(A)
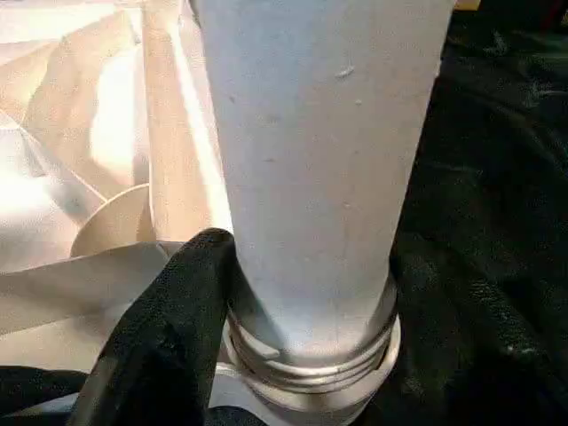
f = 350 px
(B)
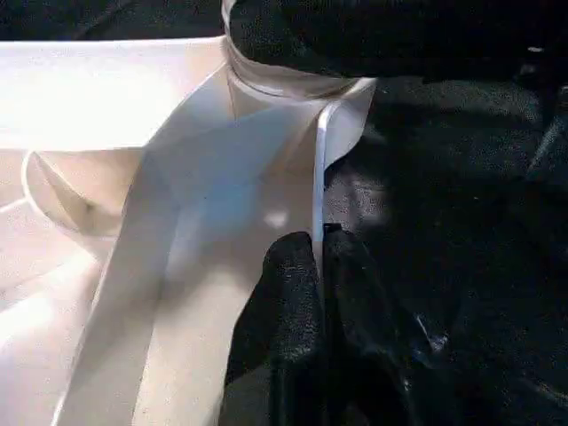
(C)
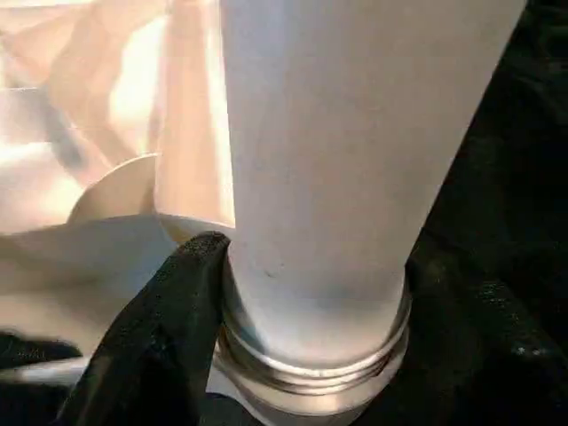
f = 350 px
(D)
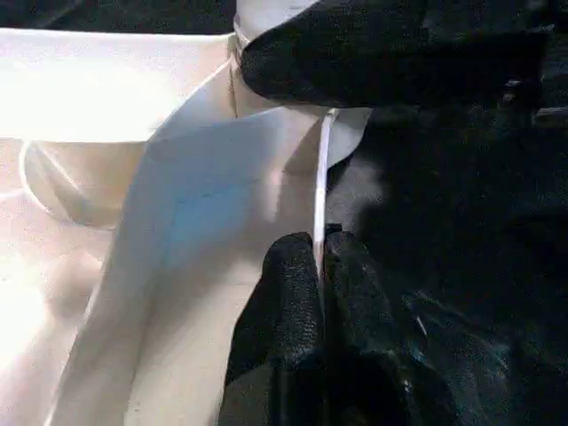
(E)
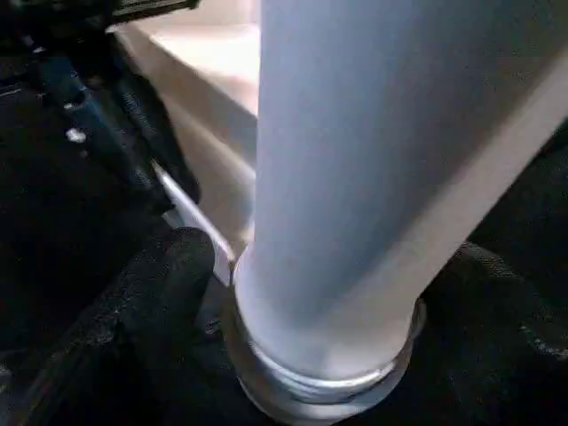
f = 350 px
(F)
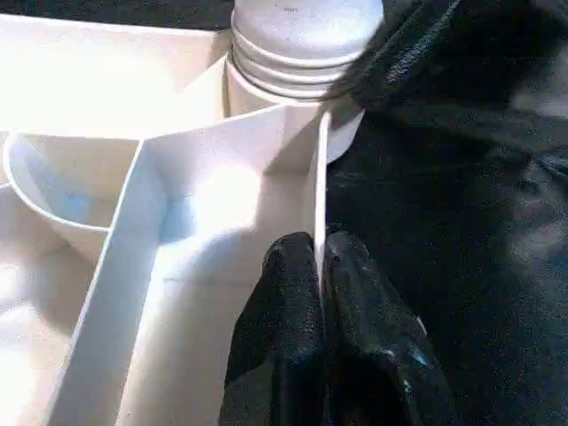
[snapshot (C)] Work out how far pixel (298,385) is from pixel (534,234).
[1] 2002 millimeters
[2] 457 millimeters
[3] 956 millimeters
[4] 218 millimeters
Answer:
[4] 218 millimeters
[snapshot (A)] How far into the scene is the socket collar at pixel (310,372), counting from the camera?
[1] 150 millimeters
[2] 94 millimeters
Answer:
[2] 94 millimeters
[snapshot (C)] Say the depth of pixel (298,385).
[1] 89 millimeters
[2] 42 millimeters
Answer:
[1] 89 millimeters
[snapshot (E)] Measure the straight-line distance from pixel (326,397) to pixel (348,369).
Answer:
11 millimeters
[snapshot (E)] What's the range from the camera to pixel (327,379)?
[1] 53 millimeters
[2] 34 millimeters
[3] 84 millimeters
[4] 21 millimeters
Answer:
[3] 84 millimeters
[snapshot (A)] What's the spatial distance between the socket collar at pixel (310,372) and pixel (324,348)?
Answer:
8 millimeters
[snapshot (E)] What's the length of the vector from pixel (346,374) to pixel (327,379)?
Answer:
5 millimeters
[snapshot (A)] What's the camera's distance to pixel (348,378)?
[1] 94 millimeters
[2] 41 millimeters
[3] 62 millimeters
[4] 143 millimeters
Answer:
[1] 94 millimeters
